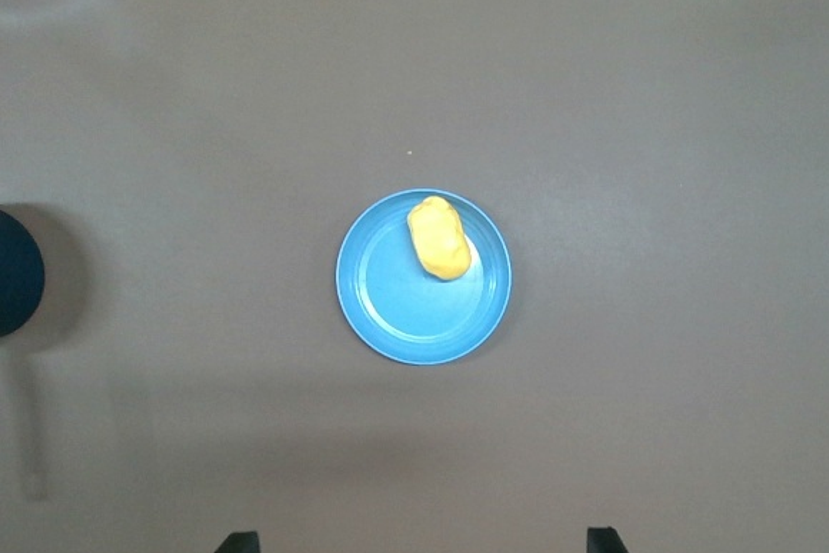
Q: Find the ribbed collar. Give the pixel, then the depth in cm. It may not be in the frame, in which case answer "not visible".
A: not visible
Q: Where in the image can you see the potato? It may not be in the frame, in which case answer "not visible".
A: (439, 239)
Q: What's the minimum gripper opening that fits around the plate? It may not be in the frame, in which case answer "not visible".
A: 19.8 cm
